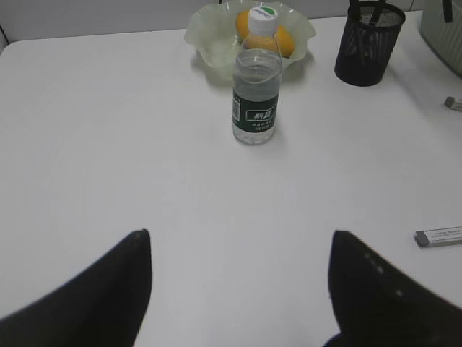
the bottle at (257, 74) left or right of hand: right
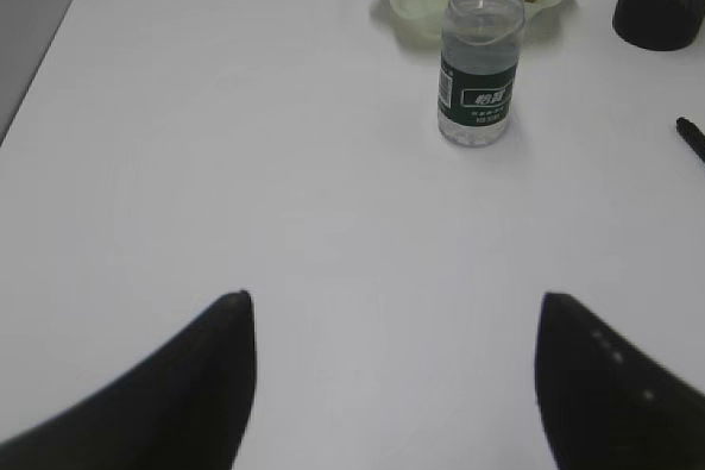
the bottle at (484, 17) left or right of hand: right
